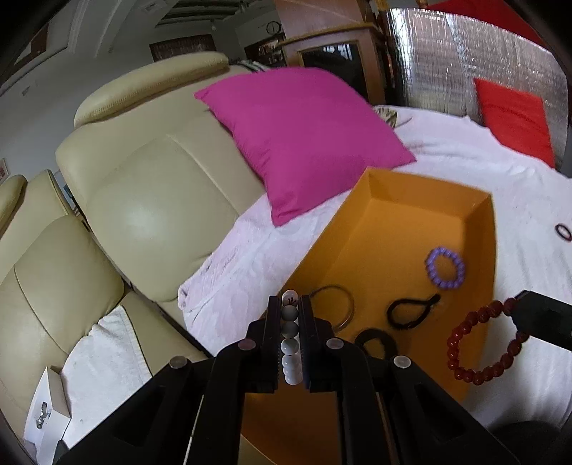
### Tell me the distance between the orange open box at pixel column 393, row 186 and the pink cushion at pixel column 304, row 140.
170 millimetres

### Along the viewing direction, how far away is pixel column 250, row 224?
387 millimetres

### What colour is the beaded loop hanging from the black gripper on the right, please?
The beaded loop is dark red.

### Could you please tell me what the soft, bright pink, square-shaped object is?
A cushion

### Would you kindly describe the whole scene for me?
The photo shows the inside of what looks like a camper or motorhome, with cream padded seats on the left and a white cloth spread under a bright cushion. An open orange box holds several bands and a beaded loop, and black gripper parts reach in from the bottom and right. Behind them are a wooden cabinet, a red cushion and a silvery, reflective covering.

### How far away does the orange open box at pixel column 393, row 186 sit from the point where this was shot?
302 millimetres

